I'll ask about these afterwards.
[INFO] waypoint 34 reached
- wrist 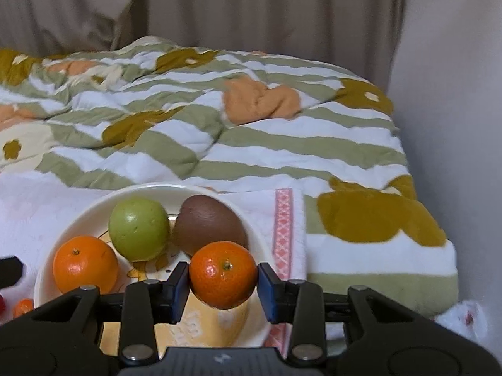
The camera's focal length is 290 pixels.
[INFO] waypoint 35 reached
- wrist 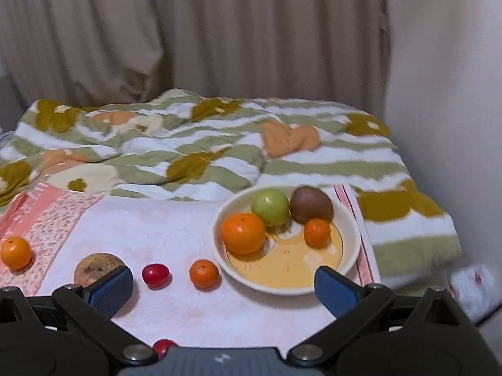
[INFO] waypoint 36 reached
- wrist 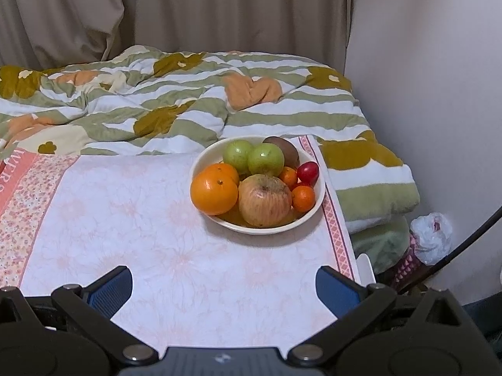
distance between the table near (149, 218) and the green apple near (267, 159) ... 0.19 meters
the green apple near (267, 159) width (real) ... 0.05 meters
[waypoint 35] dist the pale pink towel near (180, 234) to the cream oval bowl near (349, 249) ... 0.24 meters
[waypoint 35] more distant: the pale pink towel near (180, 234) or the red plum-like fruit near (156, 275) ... the pale pink towel
